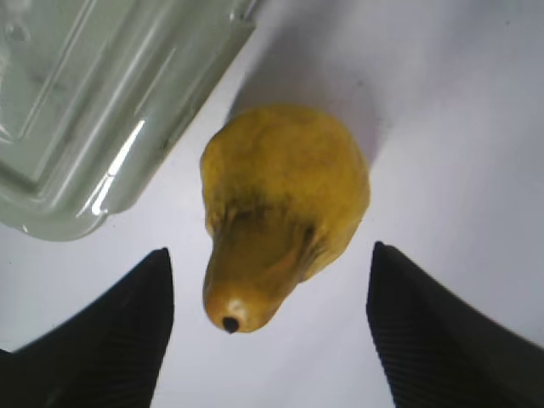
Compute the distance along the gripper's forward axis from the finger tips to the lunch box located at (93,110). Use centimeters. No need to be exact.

3 centimeters

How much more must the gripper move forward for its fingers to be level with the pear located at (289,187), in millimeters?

24 millimeters

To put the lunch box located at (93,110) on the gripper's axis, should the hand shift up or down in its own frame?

Up

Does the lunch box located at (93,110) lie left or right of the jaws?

Left

